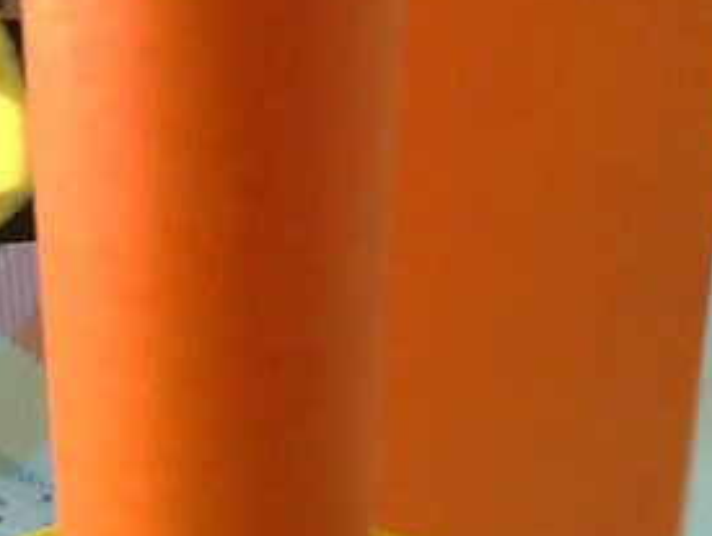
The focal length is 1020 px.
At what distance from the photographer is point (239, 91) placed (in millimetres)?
38

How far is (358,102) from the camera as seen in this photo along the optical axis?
0.040m

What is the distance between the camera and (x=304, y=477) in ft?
0.147

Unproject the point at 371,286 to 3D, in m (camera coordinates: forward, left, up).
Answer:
(0.043, -0.001, -0.001)

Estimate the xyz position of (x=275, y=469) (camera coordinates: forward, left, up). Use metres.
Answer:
(0.044, 0.004, -0.008)

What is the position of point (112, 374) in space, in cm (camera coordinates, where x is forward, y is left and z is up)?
(4.2, 1.0, -0.4)

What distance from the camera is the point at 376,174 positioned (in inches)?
1.62

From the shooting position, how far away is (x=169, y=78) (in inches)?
1.48

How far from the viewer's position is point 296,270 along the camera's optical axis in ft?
0.135

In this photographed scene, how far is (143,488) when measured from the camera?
4.4cm

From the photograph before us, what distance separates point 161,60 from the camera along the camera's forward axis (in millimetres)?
37

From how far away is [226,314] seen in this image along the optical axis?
4.1 cm
